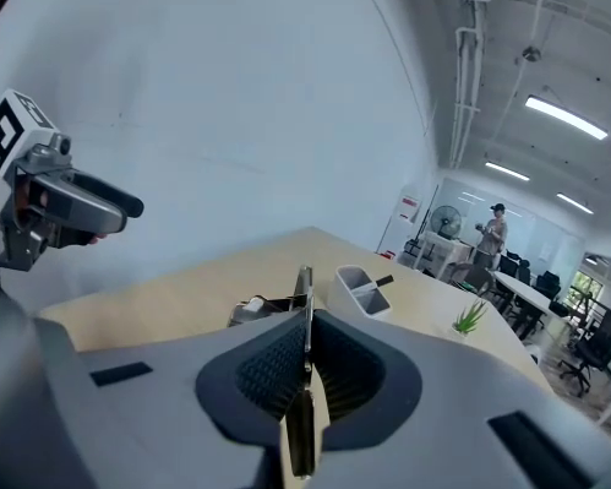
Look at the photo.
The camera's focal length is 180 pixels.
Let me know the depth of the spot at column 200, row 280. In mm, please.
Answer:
The camera is 366 millimetres from the spot at column 200, row 280.
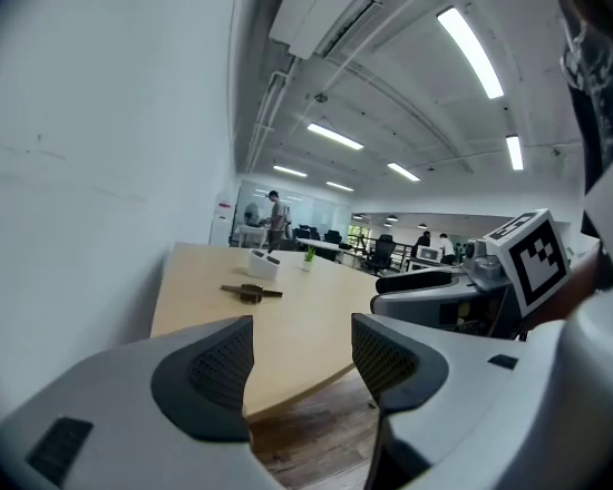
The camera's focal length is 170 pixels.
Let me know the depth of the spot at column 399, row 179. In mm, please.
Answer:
The camera is 5182 millimetres from the spot at column 399, row 179.
